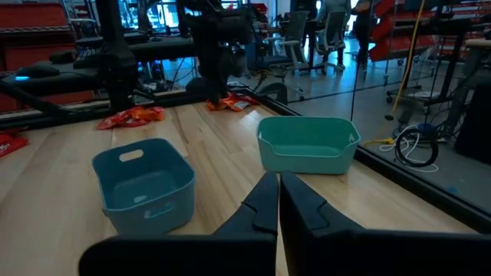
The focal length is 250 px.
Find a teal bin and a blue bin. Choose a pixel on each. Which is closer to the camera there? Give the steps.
Teal bin: at (308, 144), depth ≈ 45.8 cm
Blue bin: at (147, 182), depth ≈ 38.0 cm
Depths: 38.0 < 45.8
Closer to the camera: blue bin
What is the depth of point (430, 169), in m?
1.845
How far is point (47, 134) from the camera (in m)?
0.574
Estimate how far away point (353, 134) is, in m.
0.396
